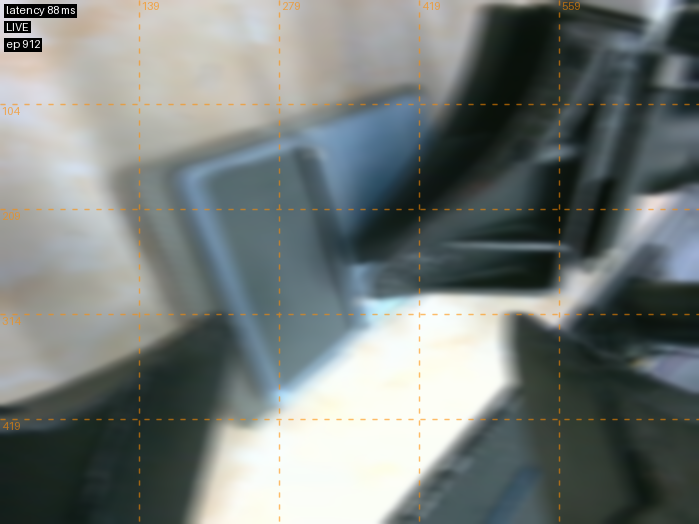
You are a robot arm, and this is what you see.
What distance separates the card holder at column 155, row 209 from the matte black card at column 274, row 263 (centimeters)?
The card holder at column 155, row 209 and the matte black card at column 274, row 263 sit about 4.9 cm from each other.
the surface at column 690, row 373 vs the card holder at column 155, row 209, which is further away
Measured from the camera, the farther of the surface at column 690, row 373 and the card holder at column 155, row 209 is the surface at column 690, row 373.
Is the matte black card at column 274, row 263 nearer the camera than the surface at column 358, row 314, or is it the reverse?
Checking the matte black card at column 274, row 263 against the surface at column 358, row 314, the one with less depth is the matte black card at column 274, row 263.
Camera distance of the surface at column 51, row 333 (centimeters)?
Looking through the camera, the surface at column 51, row 333 is about 14.8 cm away.
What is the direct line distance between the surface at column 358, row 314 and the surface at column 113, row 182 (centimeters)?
In the real scene, the surface at column 358, row 314 and the surface at column 113, row 182 are separated by 11.6 cm, point to point.
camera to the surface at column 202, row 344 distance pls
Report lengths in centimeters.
The surface at column 202, row 344 lies at roughly 12.3 cm from the camera.
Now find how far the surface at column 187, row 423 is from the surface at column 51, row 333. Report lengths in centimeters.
Measured point to point, the surface at column 51, row 333 and the surface at column 187, row 423 are 6.6 cm apart.
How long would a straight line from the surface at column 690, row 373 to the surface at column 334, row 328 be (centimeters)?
Going straight from the surface at column 690, row 373 to the surface at column 334, row 328 covers 62.3 cm.
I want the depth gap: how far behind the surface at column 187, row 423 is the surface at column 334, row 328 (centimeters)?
The range offset of the surface at column 334, row 328 beyond the surface at column 187, row 423 is 9.9 cm.
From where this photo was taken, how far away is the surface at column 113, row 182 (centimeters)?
The surface at column 113, row 182 is at a depth of 15.9 cm.
